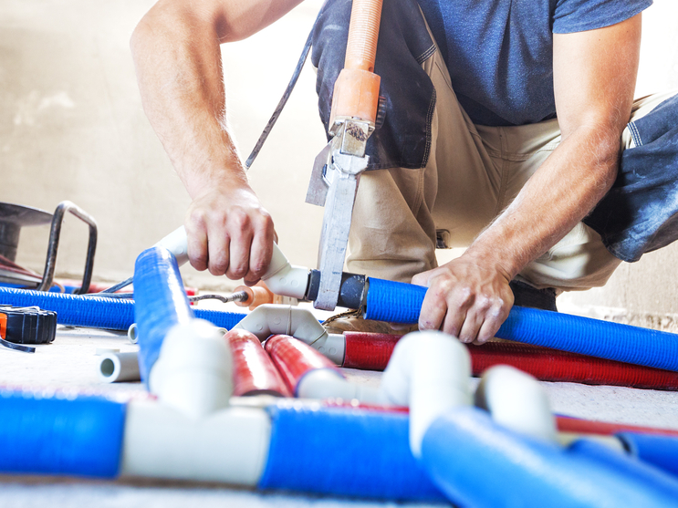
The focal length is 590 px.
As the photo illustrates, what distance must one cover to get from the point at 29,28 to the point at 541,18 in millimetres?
4365

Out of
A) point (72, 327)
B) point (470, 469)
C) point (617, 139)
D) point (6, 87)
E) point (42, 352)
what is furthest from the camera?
point (6, 87)

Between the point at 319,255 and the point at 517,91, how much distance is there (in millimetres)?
795

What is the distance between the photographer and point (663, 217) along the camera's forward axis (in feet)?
4.29

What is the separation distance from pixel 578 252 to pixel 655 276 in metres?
0.95

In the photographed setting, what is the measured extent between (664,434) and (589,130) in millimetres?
859

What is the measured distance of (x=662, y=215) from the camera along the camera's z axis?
4.29ft

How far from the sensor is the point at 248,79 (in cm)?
475

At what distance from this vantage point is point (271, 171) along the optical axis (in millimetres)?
4690

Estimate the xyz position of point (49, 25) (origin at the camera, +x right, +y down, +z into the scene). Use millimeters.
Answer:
(-2223, -1755, 4513)

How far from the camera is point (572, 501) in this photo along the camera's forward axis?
30cm

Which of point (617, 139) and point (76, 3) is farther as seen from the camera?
point (76, 3)

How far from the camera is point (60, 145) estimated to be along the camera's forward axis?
4431mm

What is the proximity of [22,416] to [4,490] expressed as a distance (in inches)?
2.3

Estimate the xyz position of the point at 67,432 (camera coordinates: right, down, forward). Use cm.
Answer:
(-18, 12, 39)

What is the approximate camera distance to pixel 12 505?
0.39m

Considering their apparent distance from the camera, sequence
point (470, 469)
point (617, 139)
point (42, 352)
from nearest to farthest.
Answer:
point (470, 469)
point (42, 352)
point (617, 139)

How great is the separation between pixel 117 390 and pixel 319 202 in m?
0.56

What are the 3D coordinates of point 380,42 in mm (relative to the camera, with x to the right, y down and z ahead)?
(99, -500, 1377)

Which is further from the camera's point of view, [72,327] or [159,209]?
[159,209]

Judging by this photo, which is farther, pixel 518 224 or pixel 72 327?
pixel 72 327

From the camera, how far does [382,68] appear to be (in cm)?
139

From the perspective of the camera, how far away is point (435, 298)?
3.28ft
